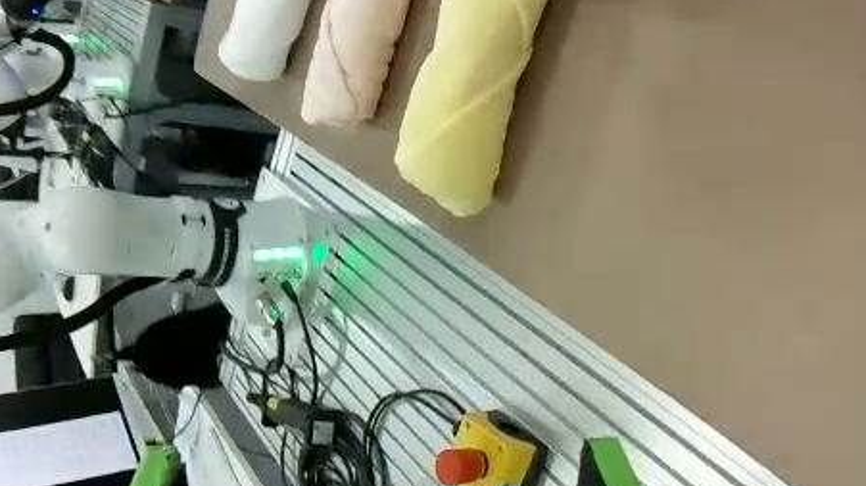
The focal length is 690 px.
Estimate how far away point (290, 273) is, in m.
1.009
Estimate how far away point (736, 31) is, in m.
0.369
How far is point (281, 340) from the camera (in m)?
0.975
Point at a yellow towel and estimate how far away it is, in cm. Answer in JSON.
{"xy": [482, 58], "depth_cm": 46.4}
